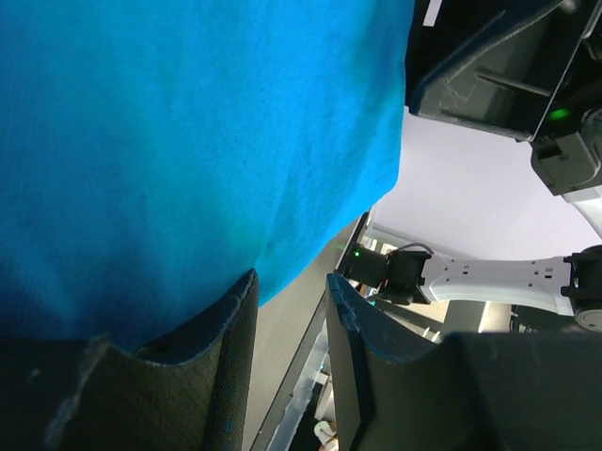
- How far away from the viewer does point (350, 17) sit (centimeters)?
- About 16cm from the camera.
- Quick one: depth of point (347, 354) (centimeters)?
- Roughly 8cm from the viewpoint.
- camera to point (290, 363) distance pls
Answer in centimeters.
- About 48cm from the camera.
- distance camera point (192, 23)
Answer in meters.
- 0.10m.
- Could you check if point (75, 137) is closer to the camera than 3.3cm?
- No.
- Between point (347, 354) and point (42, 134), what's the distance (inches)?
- Straight line: 3in.
